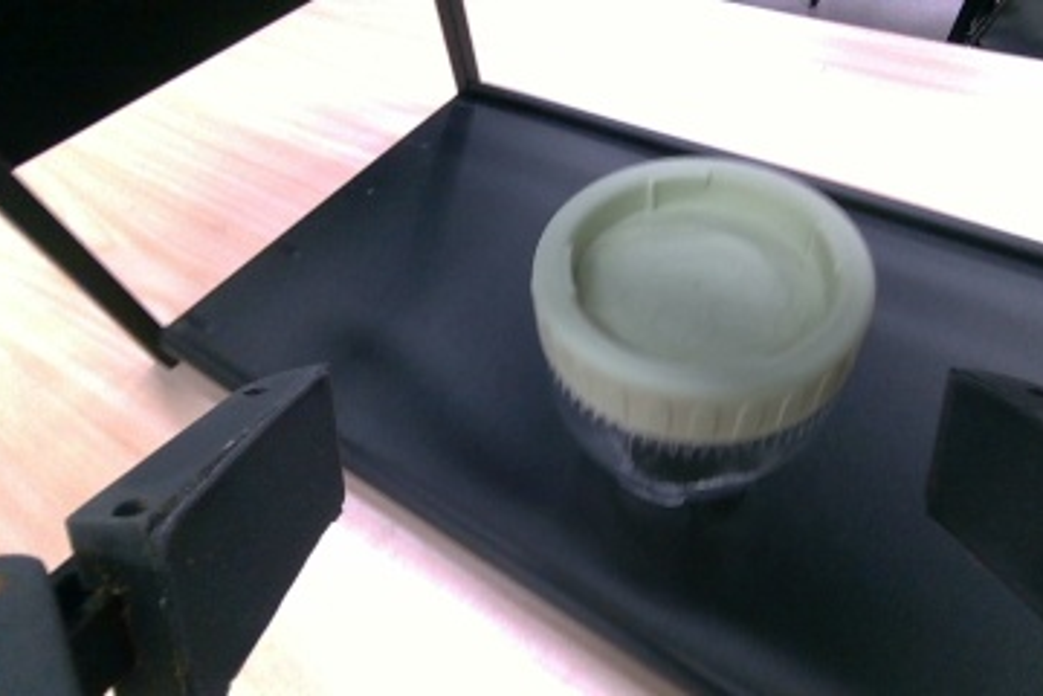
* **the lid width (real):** 3.0in.
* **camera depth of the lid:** 6.1in.
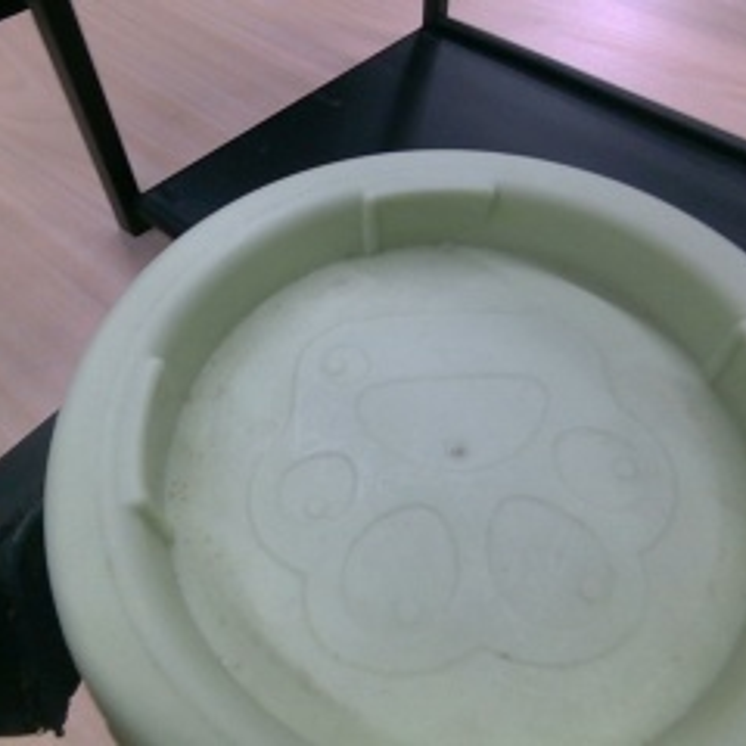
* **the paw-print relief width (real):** 1.7in.
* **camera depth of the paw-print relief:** 2.8in.
